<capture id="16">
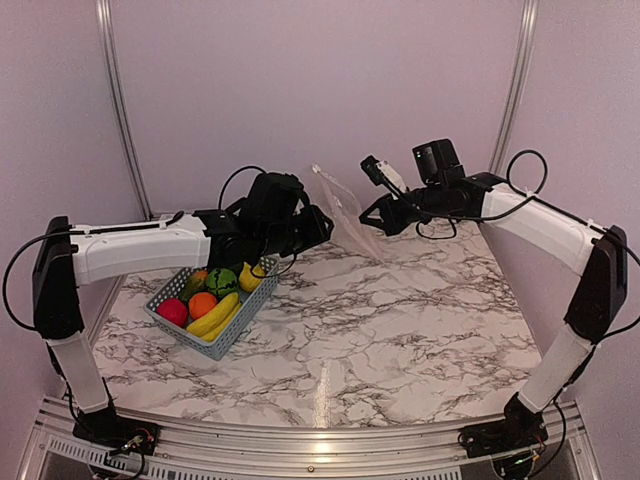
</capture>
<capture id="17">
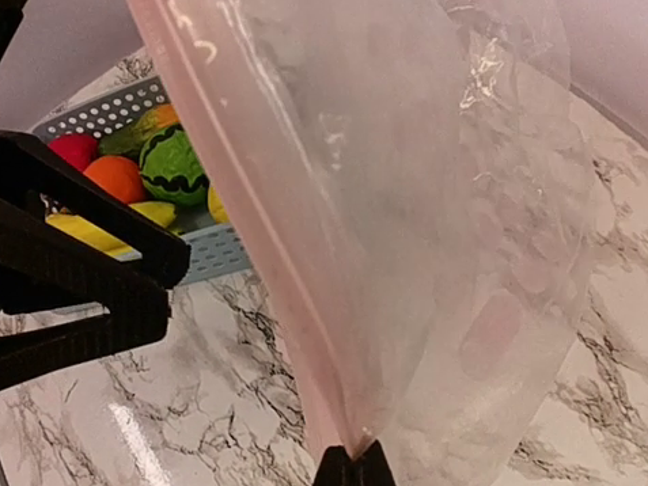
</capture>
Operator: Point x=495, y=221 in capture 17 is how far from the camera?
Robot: 0.252 meters.
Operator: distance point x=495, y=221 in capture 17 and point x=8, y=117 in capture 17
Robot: 0.734 meters.
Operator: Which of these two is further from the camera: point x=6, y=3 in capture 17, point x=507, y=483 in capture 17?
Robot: Point x=507, y=483 in capture 17.
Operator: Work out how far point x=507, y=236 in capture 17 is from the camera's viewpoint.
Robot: 0.255 meters.
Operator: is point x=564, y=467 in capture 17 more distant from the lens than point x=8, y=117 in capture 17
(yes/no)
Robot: No.
